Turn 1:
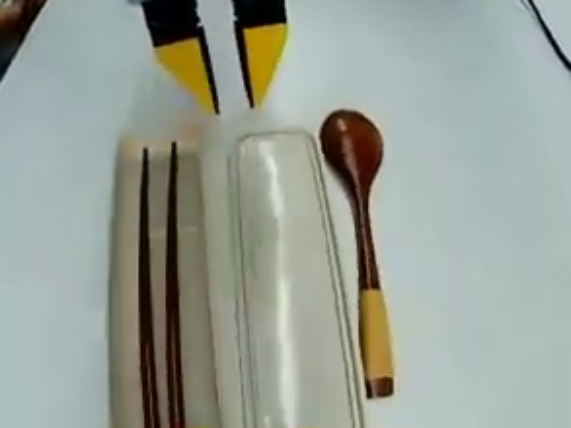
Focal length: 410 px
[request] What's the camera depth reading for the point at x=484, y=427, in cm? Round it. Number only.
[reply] 17
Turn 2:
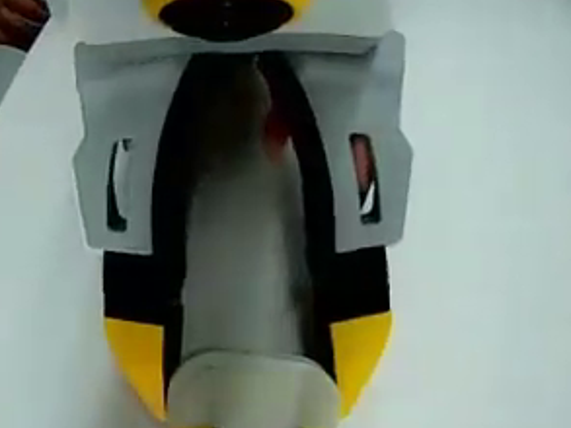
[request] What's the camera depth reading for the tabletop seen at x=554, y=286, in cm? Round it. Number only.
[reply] 17
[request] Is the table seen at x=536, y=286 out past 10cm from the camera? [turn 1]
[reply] yes
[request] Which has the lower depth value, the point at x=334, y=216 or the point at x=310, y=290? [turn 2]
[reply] point at x=334, y=216
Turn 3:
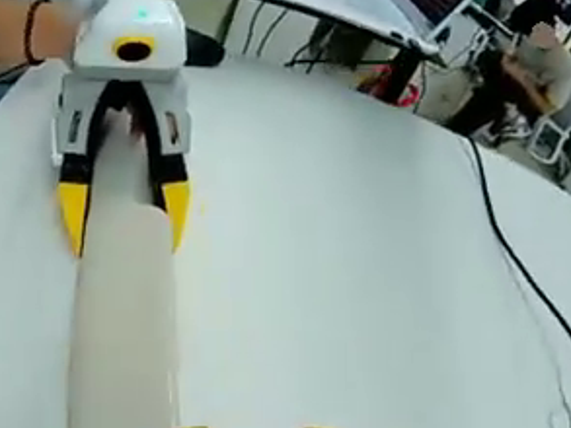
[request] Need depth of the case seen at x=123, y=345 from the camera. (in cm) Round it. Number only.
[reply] 20
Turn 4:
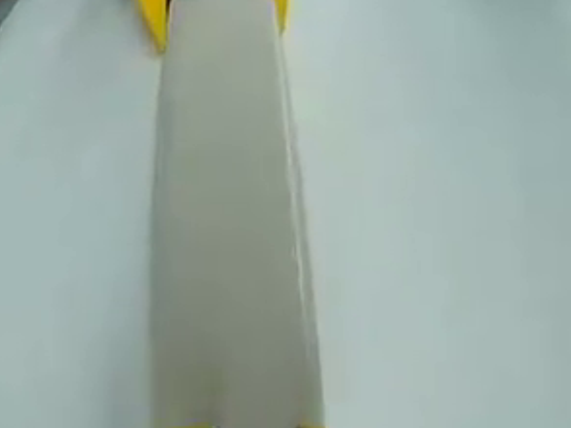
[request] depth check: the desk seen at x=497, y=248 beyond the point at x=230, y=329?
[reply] yes
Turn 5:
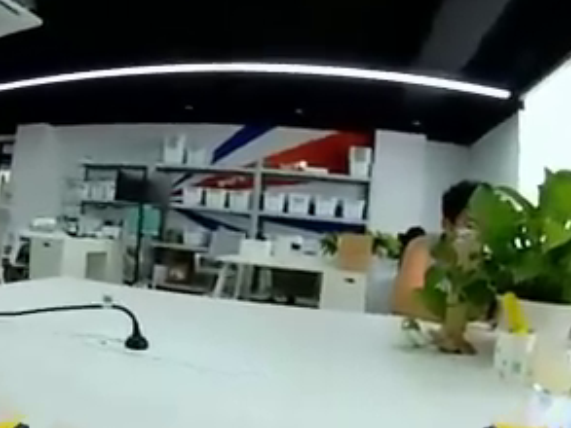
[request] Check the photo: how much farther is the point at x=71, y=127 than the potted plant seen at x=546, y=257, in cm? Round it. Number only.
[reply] 477
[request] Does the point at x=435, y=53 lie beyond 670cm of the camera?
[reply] no
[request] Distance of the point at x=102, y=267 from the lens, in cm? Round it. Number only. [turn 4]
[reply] 16
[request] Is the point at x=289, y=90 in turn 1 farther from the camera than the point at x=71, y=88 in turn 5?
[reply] no
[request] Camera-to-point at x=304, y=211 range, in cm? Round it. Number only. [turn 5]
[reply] 517
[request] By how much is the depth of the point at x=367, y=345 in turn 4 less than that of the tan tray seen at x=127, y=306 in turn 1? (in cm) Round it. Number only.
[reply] 4
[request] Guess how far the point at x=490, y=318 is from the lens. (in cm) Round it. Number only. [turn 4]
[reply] 17
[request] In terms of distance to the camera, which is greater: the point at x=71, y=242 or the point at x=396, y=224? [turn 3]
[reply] point at x=396, y=224
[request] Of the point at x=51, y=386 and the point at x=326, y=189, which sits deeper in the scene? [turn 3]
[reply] point at x=326, y=189
